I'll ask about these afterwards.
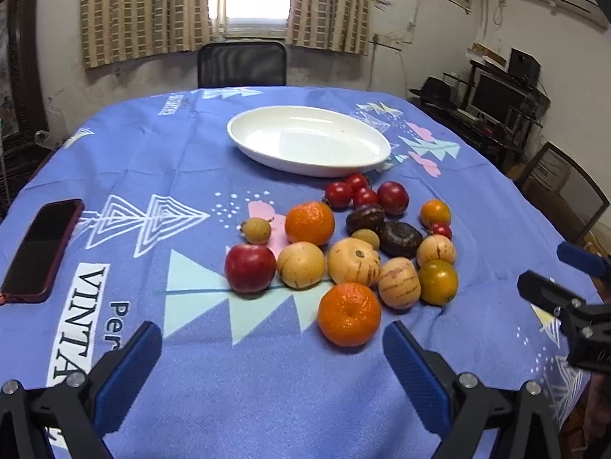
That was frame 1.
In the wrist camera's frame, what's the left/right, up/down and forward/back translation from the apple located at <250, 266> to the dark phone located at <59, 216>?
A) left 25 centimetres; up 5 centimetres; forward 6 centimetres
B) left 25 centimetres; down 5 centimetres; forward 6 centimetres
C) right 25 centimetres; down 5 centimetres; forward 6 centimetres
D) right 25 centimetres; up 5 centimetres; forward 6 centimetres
A

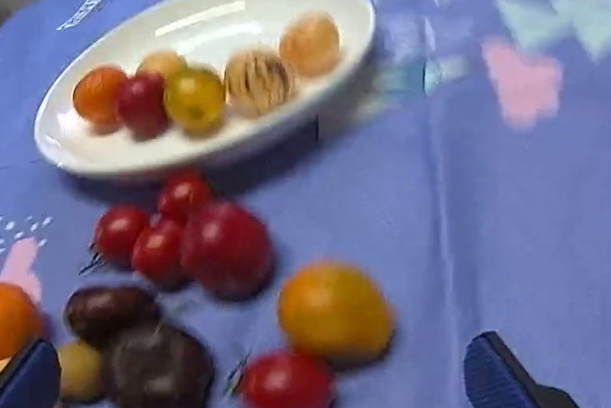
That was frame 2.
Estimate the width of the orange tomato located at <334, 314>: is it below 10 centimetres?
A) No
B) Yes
B

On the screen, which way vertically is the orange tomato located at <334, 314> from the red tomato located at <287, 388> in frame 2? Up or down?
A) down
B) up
B

